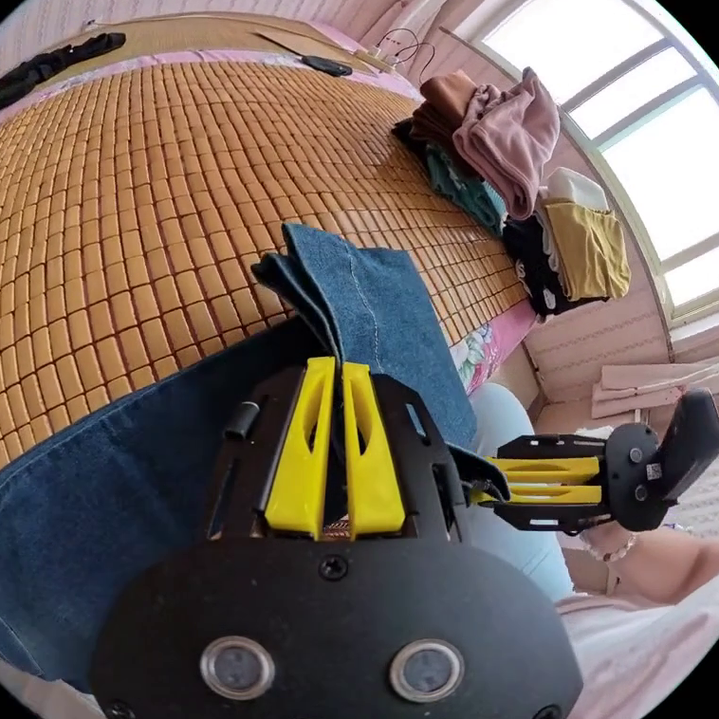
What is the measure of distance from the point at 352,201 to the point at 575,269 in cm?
53.8

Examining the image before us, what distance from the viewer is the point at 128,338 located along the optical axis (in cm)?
20.8

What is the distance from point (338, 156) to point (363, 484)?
1.792 ft

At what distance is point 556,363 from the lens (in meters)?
1.59

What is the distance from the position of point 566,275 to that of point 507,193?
0.24m

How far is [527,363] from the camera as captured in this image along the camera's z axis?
172.6cm

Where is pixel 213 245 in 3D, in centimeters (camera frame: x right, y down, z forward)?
(-17.2, -13.7, 27.4)

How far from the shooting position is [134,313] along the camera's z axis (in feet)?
0.70

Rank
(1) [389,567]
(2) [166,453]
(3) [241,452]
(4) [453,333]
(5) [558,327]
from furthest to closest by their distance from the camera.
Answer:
(5) [558,327], (4) [453,333], (2) [166,453], (3) [241,452], (1) [389,567]

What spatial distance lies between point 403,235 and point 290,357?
1.003ft

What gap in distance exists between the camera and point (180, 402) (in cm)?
21.0

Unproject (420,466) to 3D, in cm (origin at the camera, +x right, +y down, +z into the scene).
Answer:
(1.8, 3.2, 7.5)

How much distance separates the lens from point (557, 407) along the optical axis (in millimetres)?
1637

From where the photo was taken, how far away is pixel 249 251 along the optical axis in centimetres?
29.4

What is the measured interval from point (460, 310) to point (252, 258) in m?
0.35

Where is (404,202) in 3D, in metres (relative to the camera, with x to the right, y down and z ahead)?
(0.089, -0.301, 0.463)

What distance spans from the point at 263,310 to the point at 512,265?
0.66 metres

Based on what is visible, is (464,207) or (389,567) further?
(464,207)

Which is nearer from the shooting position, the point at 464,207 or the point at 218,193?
the point at 218,193

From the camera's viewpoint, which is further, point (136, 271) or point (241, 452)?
point (136, 271)

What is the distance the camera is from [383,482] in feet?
0.23

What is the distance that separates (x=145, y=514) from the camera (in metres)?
0.17

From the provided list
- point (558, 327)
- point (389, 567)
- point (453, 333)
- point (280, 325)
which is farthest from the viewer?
point (558, 327)
